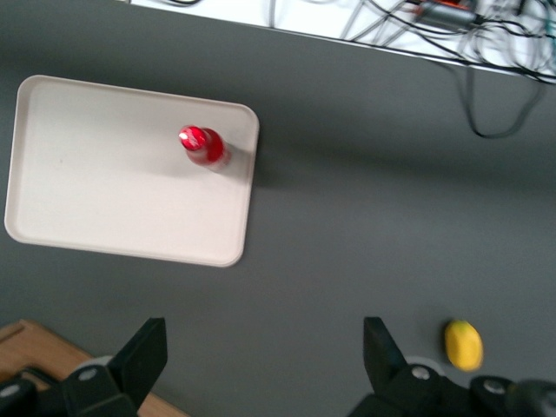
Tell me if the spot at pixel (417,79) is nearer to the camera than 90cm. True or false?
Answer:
true
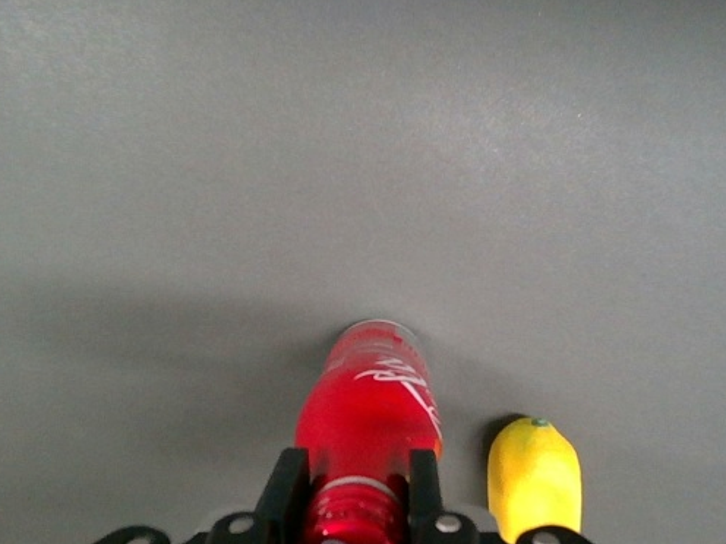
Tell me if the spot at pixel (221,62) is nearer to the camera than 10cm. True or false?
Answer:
false
